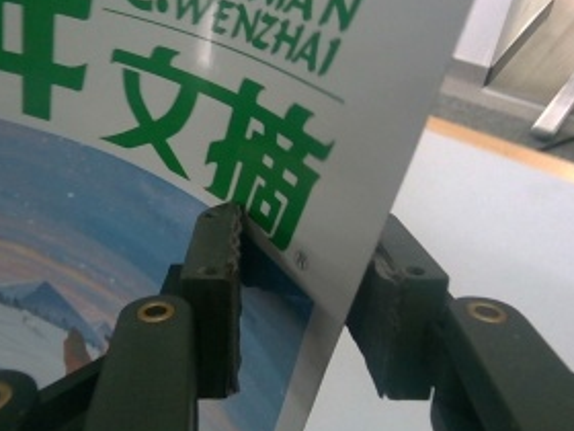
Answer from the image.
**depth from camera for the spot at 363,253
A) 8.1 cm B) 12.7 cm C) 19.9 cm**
A)

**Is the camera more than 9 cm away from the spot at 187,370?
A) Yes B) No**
B)

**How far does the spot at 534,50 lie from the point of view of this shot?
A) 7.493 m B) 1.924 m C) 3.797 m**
B)

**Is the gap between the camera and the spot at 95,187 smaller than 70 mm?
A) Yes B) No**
B)

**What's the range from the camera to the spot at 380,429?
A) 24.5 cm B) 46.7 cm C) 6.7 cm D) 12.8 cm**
A)

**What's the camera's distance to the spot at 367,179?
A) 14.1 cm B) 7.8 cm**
B)

